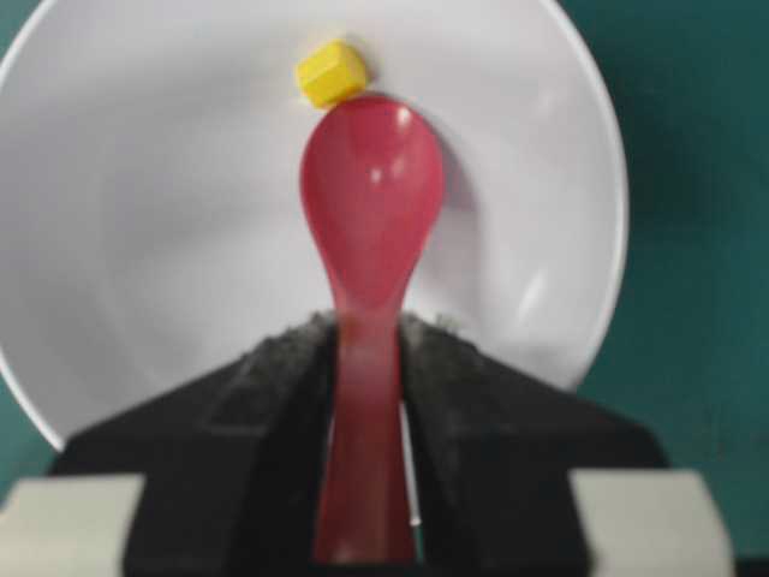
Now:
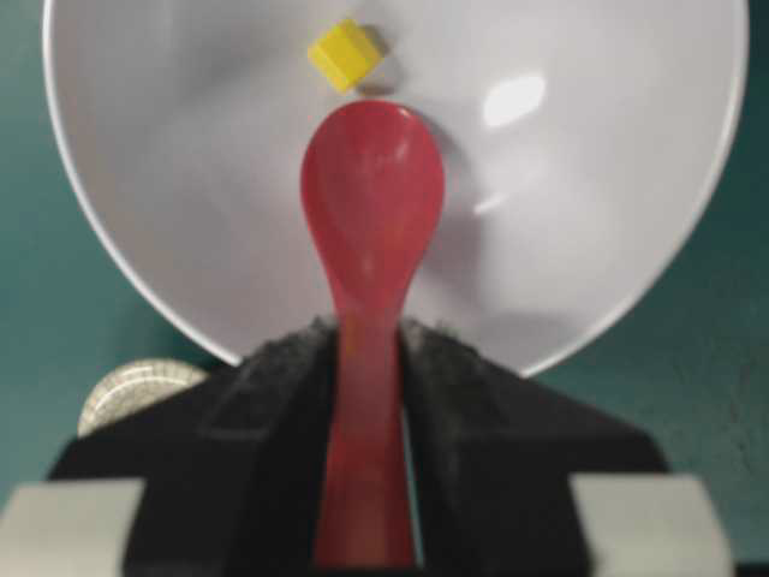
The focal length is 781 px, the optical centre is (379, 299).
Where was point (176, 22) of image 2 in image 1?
[107, 208]
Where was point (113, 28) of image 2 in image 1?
[48, 204]
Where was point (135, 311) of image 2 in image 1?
hidden
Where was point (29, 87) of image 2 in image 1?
out of view
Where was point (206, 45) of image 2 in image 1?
[133, 232]
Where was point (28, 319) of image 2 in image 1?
out of view
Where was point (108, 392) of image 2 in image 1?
out of view
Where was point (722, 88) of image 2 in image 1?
[586, 274]
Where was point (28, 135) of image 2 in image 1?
out of view
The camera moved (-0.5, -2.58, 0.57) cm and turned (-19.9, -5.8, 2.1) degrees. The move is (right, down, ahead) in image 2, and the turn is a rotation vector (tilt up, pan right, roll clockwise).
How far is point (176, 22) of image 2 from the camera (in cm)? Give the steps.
Same point in image 1: (107, 208)
Lens distortion: small
Corrected for the turn = (107, 208) rotated by (19.9, 5.8, -2.1) degrees = (161, -73)
Disparity in y = -73 − 22 = -95 px
Pixels from centre = -73 − 299 = -372 px
Depth = (focal length × move down − pixels from centre × move ahead) / disparity = (781 × (-2.58) − (-372) × 0.57) / (-95) = (-2014.98 − (-212.04)) / (-95) = -1802.94 / (-95) = 19.0 cm
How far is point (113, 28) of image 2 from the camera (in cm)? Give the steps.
Same point in image 1: (48, 204)
Lens distortion: small
Corrected for the turn = (48, 204) rotated by (19.9, 5.8, -2.1) degrees = (100, -74)
Disparity in y = -74 − 28 = -102 px
Pixels from centre = -74 − 299 = -373 px
Depth = (focal length × move down − pixels from centre × move ahead) / disparity = (781 × (-2.58) − (-373) × 0.57) / (-102) = (-2014.98 − (-212.61)) / (-102) = -1802.37 / (-102) = 17.7 cm
